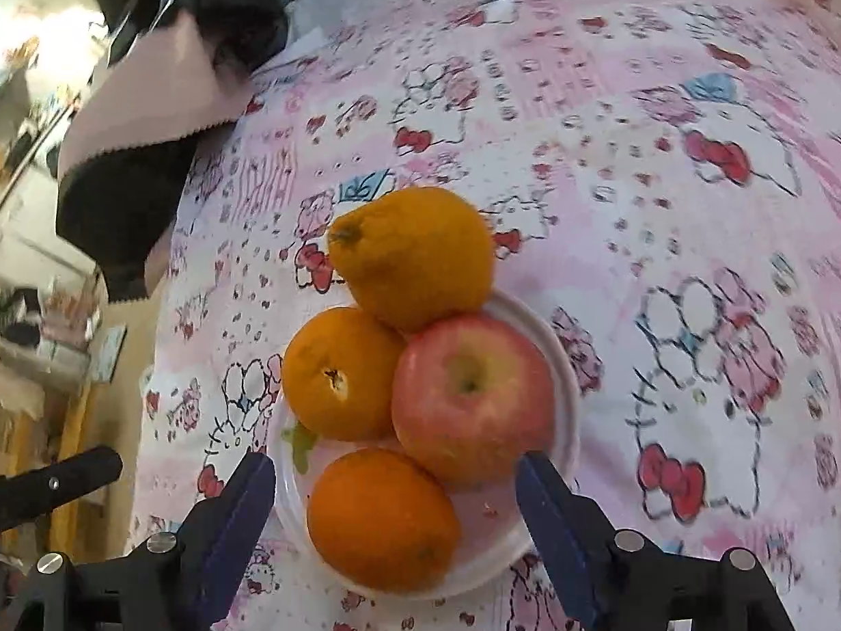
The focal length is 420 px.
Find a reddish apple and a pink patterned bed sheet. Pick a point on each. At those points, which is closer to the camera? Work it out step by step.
Reddish apple: at (473, 402), depth ≈ 18.3 cm
Pink patterned bed sheet: at (690, 106), depth ≈ 22.3 cm
Depths: 18.3 < 22.3
Answer: reddish apple
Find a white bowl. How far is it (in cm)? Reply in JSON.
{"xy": [497, 538], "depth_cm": 19.8}
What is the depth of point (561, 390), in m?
0.21
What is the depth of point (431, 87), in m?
0.38
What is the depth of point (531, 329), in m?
0.23
